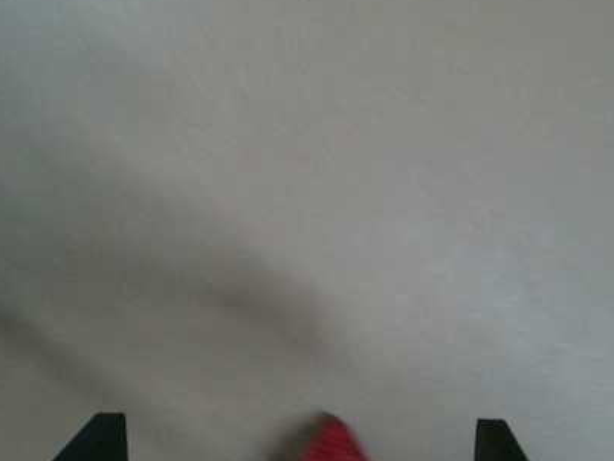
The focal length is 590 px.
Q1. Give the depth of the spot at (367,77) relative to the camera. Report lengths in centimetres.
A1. It's about 21cm away.

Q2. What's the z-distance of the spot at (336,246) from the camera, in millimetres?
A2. I'd say 217mm.

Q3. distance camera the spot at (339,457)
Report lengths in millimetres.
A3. About 206mm from the camera.

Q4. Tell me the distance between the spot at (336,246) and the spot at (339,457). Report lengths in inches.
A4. I'd say 3in.

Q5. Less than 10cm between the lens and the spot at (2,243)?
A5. nope

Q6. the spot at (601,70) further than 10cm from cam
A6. yep

